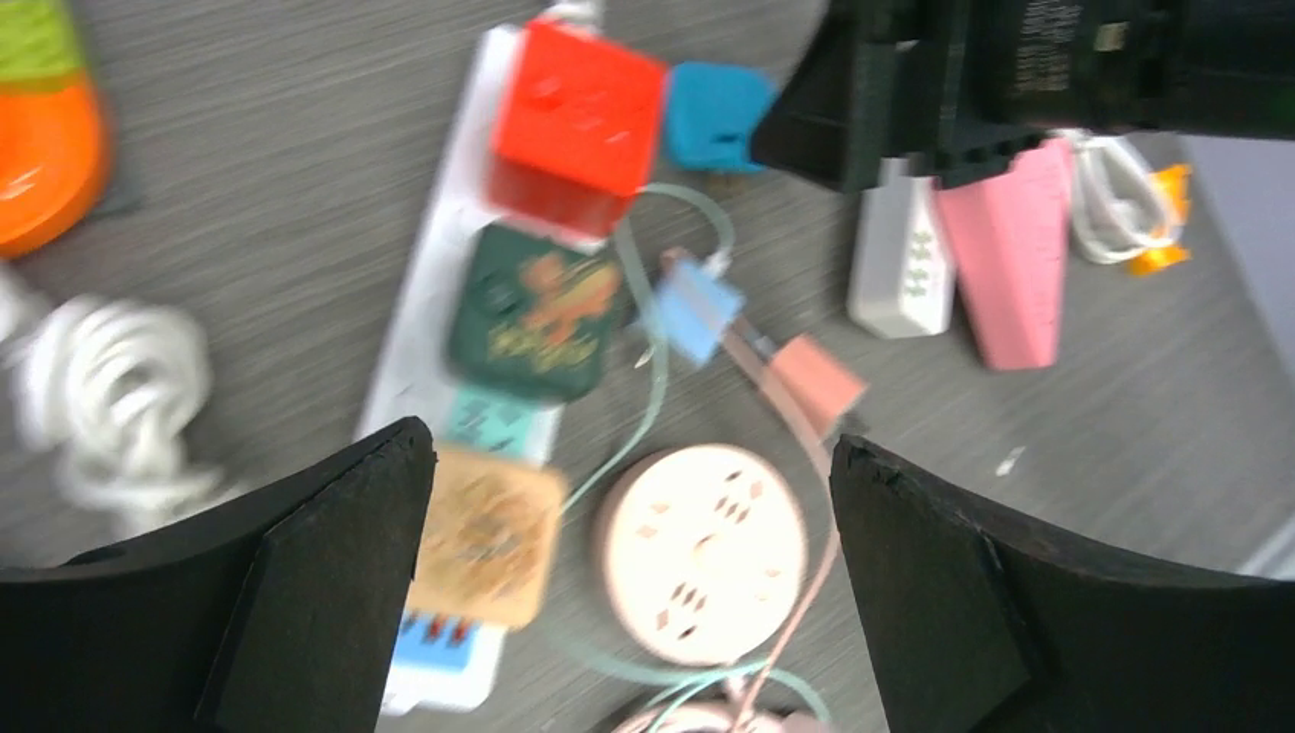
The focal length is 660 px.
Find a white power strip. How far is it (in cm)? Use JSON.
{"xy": [901, 274], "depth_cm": 34.9}
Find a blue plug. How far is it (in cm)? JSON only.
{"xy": [721, 95], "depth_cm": 36.1}
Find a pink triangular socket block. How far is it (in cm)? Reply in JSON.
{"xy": [1005, 214], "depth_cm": 35.9}
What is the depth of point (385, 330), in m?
0.306
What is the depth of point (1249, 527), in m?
0.469
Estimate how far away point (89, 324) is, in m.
0.237
